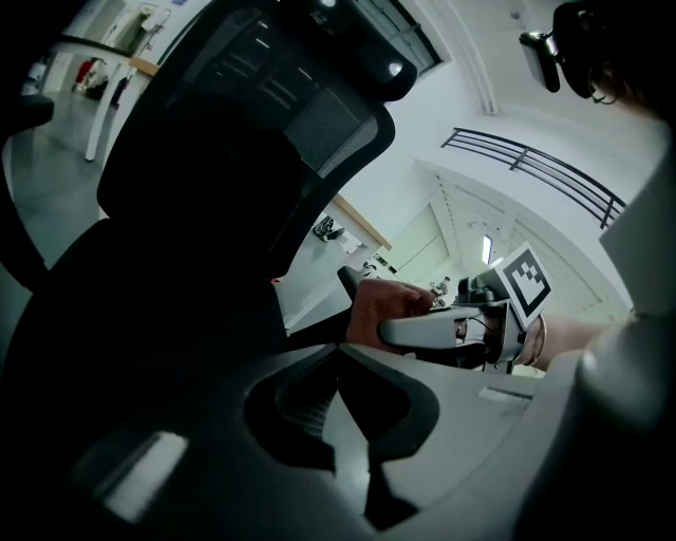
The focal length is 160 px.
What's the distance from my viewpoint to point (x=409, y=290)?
about 0.16m
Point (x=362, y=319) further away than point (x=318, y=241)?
no
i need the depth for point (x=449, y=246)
about 5.16m
